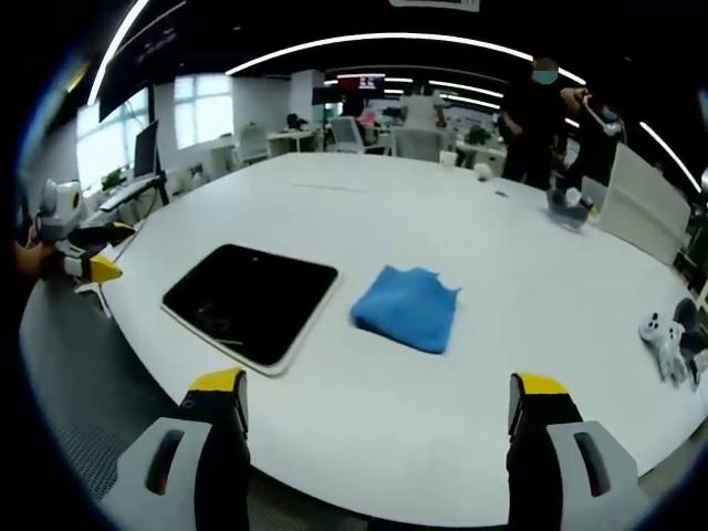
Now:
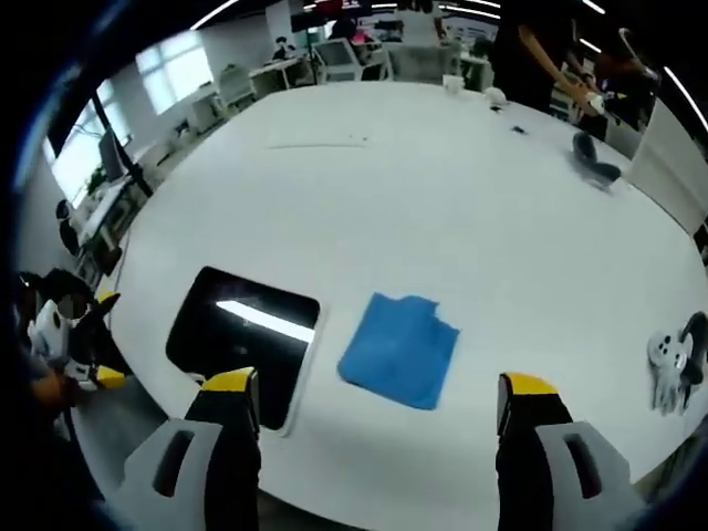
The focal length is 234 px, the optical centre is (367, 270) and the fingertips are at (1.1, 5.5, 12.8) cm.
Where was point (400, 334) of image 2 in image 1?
[408, 290]
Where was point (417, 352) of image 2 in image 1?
[423, 304]
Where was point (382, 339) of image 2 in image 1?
[391, 293]
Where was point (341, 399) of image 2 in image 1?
[349, 343]
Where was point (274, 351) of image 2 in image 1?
[283, 302]
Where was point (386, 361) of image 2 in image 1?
[395, 307]
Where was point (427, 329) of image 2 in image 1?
[432, 286]
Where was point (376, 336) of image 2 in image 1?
[386, 292]
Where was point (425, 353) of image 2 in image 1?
[431, 306]
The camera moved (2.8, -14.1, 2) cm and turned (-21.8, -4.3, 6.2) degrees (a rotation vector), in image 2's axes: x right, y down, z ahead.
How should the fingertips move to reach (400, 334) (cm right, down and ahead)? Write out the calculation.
Same point in image 1: (408, 290)
Lens distortion: small
With the camera's turn undone = (408, 290) rotated by (21.8, 4.3, -6.2) degrees = (426, 193)
Disparity in y = 193 − 334 = -141 px
Pixels from centre = 193 − 270 = -77 px
Depth = (focal length × move down − pixels from centre × move ahead) ÷ disparity = (234 × (-14.1) − (-77) × 2) ÷ (-141) = (-3299.4 − (-154)) ÷ (-141) = -3145.4 ÷ (-141) = 22.3 cm
Right of the camera ≈ 3.3 cm
Down from the camera ≈ 6.3 cm
From the fingertips = (right, down, depth) − fingertips = (3.3, 6.3, 22.3) − (1.1, 5.5, 12.8) = (2.2, 0.8, 9.5) cm
Between the fingers? no
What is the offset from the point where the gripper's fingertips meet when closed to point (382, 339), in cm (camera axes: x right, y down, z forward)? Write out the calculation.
Same point in image 1: (391, 293)
Lens distortion: small
With the camera's turn undone = (391, 293) rotated by (21.8, 4.3, -6.2) degrees = (408, 198)
Disparity in y = 198 − 339 = -141 px
Pixels from centre = 198 − 270 = -72 px
Depth = (focal length × move down − pixels from centre × move ahead) ÷ disparity = (234 × (-14.1) − (-72) × 2) ÷ (-141) = (-3299.4 − (-144)) ÷ (-141) = -3155.4 ÷ (-141) = 22.4 cm
Right of the camera ≈ 1.4 cm
Down from the camera ≈ 6.8 cm
From the fingertips = (right, down, depth) − fingertips = (1.4, 6.8, 22.4) − (1.1, 5.5, 12.8) = (0.3, 1.3, 9.6) cm
Between the fingers? no
